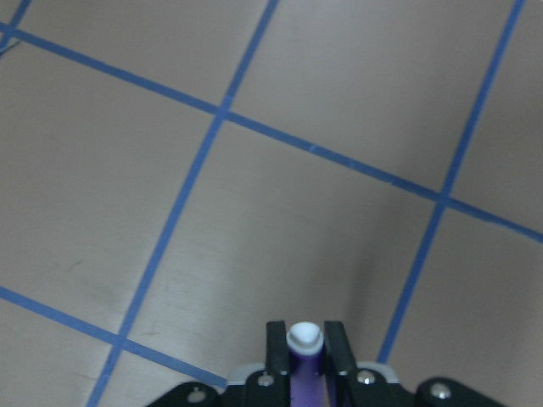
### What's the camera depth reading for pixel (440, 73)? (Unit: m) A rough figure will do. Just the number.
0.41

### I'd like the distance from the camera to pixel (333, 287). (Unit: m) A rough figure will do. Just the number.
0.38

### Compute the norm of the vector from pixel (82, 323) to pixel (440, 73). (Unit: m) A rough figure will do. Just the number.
0.44

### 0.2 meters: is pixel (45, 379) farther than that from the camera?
Yes.

